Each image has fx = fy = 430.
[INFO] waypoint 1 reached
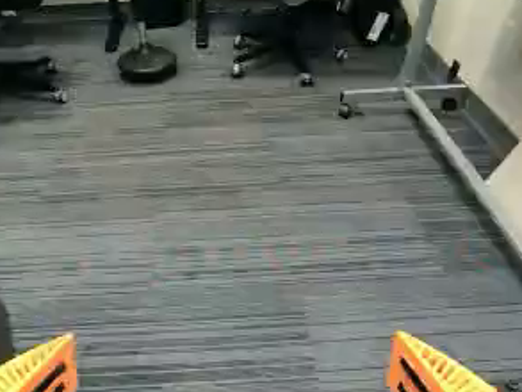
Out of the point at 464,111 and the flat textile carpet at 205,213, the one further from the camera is the point at 464,111.
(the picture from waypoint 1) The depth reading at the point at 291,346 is 112 centimetres.
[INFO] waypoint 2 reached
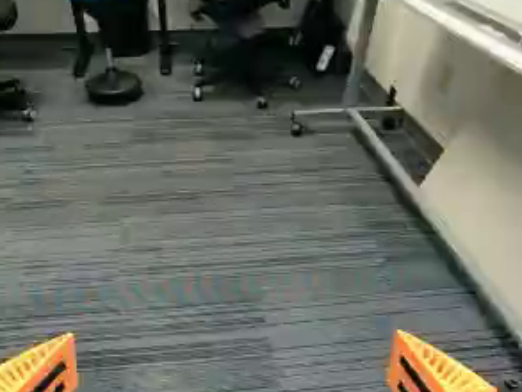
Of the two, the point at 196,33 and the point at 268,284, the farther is the point at 196,33.
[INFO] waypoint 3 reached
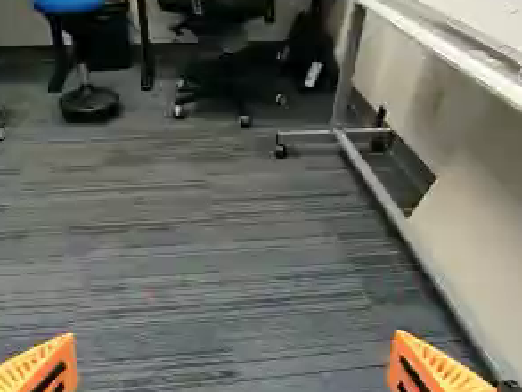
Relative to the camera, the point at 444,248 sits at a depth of 141 centimetres.
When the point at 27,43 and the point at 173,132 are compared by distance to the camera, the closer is the point at 173,132.
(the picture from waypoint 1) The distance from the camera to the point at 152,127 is 195 centimetres.
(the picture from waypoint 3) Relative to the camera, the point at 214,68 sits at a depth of 280 centimetres.
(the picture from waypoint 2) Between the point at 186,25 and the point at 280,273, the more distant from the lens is the point at 186,25.
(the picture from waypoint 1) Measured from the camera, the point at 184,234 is 144 centimetres away.
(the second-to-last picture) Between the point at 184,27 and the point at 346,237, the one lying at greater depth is the point at 184,27.
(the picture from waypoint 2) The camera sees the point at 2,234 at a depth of 145 centimetres.
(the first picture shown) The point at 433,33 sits 235 centimetres from the camera.
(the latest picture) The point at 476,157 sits 136 centimetres from the camera.
